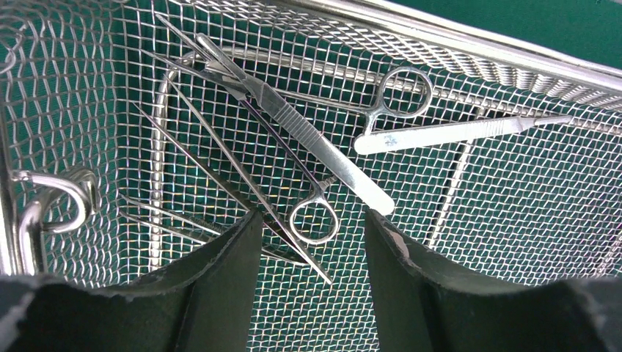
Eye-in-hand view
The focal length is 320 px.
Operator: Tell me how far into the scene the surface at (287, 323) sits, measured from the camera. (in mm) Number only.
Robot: 195
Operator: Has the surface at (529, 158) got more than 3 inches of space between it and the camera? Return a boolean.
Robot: True
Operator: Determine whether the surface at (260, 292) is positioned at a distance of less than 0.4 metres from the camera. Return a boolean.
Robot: True
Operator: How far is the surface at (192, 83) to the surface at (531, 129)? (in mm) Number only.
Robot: 179
